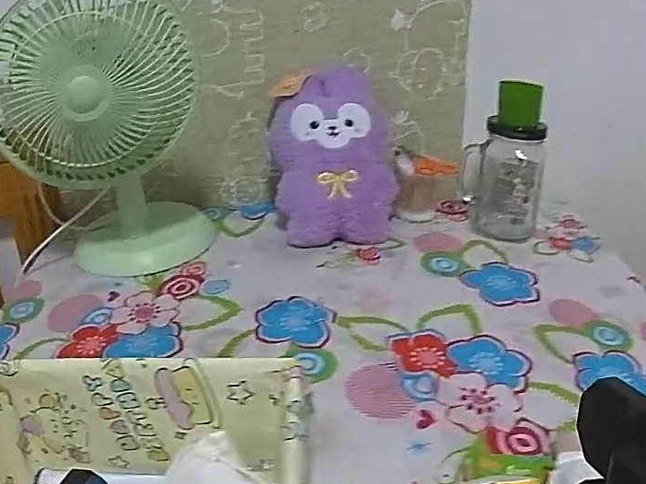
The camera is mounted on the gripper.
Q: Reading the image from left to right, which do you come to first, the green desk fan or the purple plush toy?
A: the green desk fan
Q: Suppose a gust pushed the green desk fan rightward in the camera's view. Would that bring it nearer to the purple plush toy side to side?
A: yes
